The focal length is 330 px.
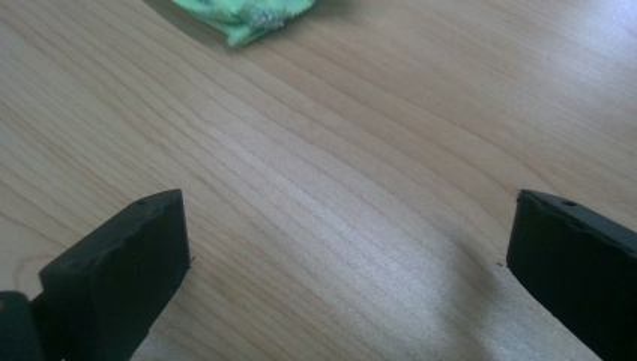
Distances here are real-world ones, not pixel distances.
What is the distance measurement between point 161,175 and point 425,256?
0.10 meters

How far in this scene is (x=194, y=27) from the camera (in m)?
0.15

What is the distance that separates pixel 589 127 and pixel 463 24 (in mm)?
70

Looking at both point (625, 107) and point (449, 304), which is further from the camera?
point (625, 107)

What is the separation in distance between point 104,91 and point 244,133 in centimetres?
6.6

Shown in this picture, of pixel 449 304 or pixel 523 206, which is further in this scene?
pixel 449 304

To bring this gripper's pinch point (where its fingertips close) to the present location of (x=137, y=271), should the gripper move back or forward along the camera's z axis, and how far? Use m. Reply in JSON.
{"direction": "back", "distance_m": 0.047}

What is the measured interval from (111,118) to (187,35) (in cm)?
5.2

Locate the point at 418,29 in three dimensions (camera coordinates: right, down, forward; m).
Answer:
(0.047, -0.071, 0.153)

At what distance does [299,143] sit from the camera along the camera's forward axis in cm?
12.6

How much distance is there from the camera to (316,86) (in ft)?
0.45

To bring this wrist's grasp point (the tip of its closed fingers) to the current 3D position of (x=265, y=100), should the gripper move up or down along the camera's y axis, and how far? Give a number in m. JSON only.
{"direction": "up", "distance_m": 0.040}

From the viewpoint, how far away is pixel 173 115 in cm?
13.3

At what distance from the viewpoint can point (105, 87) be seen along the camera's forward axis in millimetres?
139

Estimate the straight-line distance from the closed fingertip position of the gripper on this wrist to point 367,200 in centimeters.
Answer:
0.9

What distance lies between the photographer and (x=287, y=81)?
0.14 metres

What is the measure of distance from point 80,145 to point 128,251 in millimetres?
90

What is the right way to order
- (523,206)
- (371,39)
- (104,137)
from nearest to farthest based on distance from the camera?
(523,206), (104,137), (371,39)

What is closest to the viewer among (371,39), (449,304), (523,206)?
(523,206)

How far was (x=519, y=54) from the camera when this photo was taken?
5.74 inches

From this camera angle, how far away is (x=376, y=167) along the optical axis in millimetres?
121

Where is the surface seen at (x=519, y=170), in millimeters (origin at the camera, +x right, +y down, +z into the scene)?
(75, -3, 121)

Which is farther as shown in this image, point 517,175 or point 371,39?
point 371,39

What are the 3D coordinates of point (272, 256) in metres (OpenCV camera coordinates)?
(-0.015, 0.025, 0.108)

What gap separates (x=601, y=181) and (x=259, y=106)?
0.13 metres

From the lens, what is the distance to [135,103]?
135mm

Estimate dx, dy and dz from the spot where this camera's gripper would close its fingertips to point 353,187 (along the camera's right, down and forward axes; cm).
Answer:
(0.4, -0.4, 0.6)
